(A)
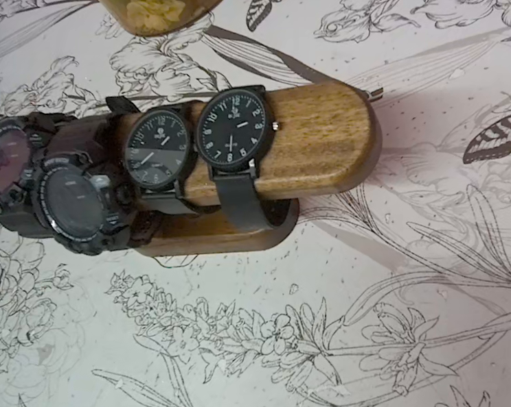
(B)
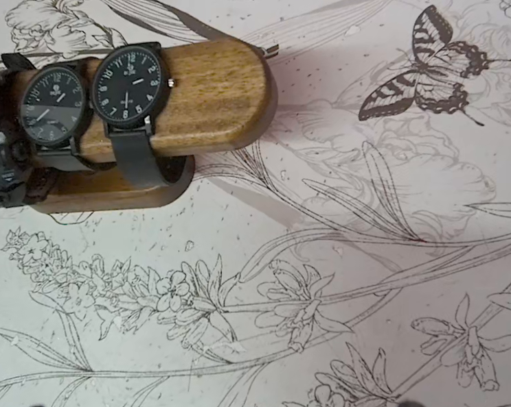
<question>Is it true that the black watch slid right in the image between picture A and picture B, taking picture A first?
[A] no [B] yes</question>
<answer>[A] no</answer>
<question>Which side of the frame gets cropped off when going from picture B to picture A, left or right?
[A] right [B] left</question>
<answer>[A] right</answer>
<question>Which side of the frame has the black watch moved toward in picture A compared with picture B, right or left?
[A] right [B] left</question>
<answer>[A] right</answer>
